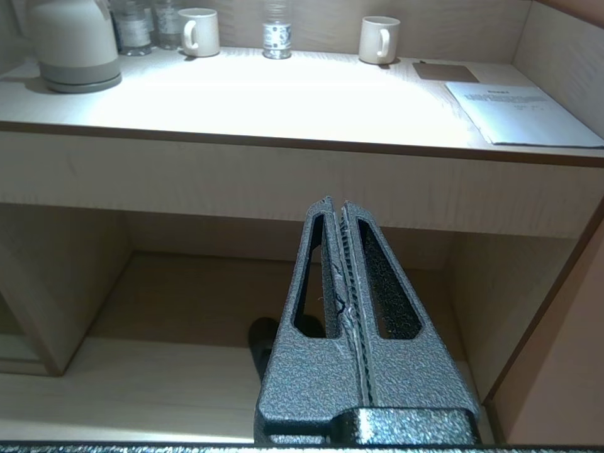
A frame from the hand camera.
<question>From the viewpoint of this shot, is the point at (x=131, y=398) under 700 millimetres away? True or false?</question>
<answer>False.</answer>
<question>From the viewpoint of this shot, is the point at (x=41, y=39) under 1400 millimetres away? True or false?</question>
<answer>True.</answer>
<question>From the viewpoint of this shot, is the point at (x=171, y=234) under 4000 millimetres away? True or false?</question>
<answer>True.</answer>
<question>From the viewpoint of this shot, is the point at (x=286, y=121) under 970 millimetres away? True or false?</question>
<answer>True.</answer>
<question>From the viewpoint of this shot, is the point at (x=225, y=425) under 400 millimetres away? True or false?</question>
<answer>False.</answer>
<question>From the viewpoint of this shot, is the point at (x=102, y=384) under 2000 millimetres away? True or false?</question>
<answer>True.</answer>
